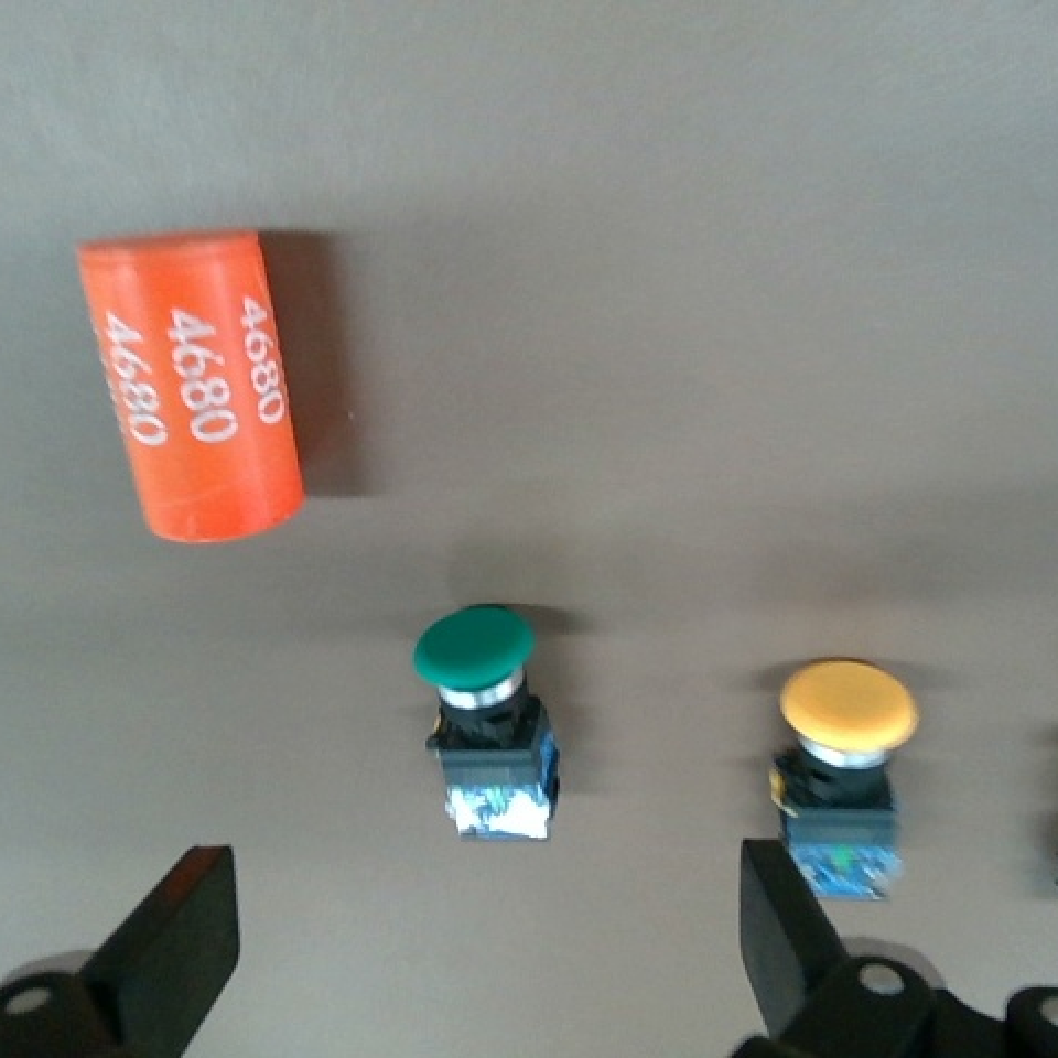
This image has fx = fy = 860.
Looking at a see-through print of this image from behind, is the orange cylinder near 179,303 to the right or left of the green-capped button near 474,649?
right

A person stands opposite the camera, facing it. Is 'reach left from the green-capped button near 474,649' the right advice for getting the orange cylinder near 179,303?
no

